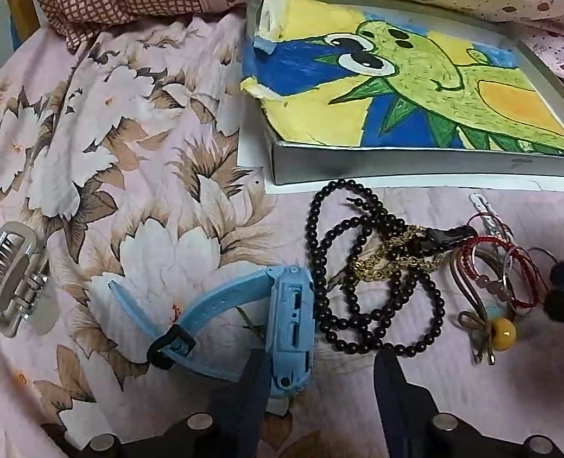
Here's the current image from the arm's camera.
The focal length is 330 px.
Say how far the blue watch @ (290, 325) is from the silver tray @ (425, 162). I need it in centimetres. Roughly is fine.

Between the blue watch @ (290, 325) and the silver tray @ (425, 162), the distance is 14 cm.

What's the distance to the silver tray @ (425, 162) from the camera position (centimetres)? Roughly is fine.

The z-distance from the camera to the silver tray @ (425, 162) is 20 cm.

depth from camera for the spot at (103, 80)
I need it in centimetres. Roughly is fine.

The range from the camera to the spot at (103, 80) is 27 cm.

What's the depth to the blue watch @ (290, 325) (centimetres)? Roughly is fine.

In this image, the depth of the blue watch @ (290, 325) is roughly 13 cm.

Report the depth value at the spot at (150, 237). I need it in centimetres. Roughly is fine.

Looking through the camera, the spot at (150, 237) is about 18 cm away.

